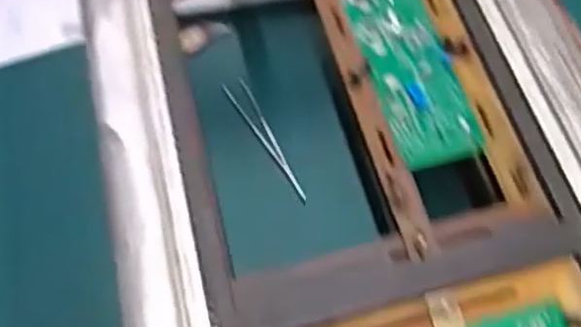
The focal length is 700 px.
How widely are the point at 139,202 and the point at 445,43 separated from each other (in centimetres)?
23.6

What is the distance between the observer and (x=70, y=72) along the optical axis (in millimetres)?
647

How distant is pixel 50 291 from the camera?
76.8 cm

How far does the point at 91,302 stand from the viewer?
775 millimetres

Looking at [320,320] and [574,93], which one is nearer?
[320,320]

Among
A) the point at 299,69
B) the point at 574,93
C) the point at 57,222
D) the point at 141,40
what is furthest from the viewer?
the point at 57,222

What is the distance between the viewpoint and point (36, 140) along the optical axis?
2.258 feet

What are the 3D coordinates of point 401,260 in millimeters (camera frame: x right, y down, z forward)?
(67, 58, 421)

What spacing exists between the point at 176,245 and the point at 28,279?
40.2 centimetres

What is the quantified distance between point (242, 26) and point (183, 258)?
0.959 feet

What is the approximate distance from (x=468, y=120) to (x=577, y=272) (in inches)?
4.74

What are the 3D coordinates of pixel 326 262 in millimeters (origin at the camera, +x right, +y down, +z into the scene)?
(22, 59, 419)

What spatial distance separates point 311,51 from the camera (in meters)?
0.61

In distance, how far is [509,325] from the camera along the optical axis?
0.39m

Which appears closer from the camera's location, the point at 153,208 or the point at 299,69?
the point at 153,208

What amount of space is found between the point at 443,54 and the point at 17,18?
45.4 centimetres

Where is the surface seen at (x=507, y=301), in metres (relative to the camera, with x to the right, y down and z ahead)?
(0.127, 0.080, 0.403)

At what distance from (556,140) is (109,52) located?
310mm

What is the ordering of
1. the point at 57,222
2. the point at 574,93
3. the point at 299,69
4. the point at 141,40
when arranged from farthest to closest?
the point at 57,222, the point at 299,69, the point at 141,40, the point at 574,93

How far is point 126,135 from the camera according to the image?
0.47 metres

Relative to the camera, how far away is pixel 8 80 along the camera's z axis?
655 mm

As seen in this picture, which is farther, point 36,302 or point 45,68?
point 36,302

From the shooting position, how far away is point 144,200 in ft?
1.44
